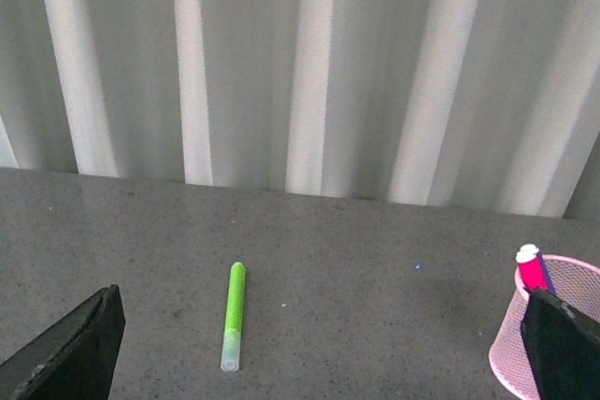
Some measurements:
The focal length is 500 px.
[request] If the end effector should aim straight at the lime-green marker at 230,354, what in-plane move is needed?
Options: left: 4.6 cm, down: 26.4 cm | right: 4.6 cm, up: 26.4 cm | right: 4.6 cm, down: 26.4 cm | left: 4.6 cm, up: 26.4 cm
[reply] left: 4.6 cm, down: 26.4 cm
[request] How much more forward travel do the fingers need to be level with the lime-green marker at 230,354?
Options: 23.4 cm | 16.6 cm
[reply] 23.4 cm
